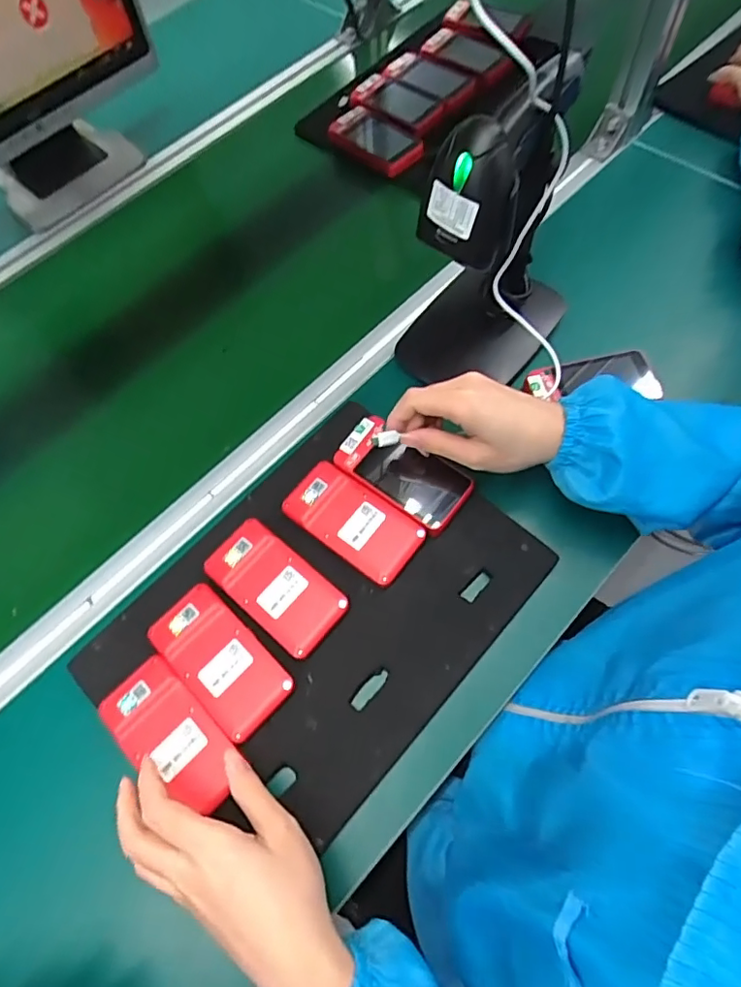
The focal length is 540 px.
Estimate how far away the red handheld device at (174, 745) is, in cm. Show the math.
Edges: (122, 681), (224, 801)
True span ≈ 11.9 cm
Span in the image = sqrt((224 - 122)^2 + (801 - 681)^2) = 157 px
Depth = focal length * true span / span in the image = 540 * 11.9 / 157 = 40.9 cm
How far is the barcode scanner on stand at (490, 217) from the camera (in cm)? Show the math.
Edges: (522, 86), (472, 371)
True span ≈ 26.1 cm
Span in the image = sqrt((522 - 472)^2 + (371 - 86)^2) = 289 px
Depth = focal length * true span / span in the image = 540 * 26.1 / 289 = 48.8 cm
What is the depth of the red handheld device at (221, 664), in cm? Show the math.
Edges: (172, 606), (269, 716)
True span ≈ 11.8 cm
Span in the image = sqrt((269 - 172)^2 + (716 - 606)^2) = 147 px
Depth = focal length * true span / span in the image = 540 * 11.8 / 147 = 43.3 cm
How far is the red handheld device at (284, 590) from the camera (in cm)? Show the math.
Edges: (225, 540), (328, 633)
True span ≈ 11.7 cm
Span in the image = sqrt((328 - 225)^2 + (633 - 540)^2) = 139 px
Depth = focal length * true span / span in the image = 540 * 11.7 / 139 = 45.5 cm
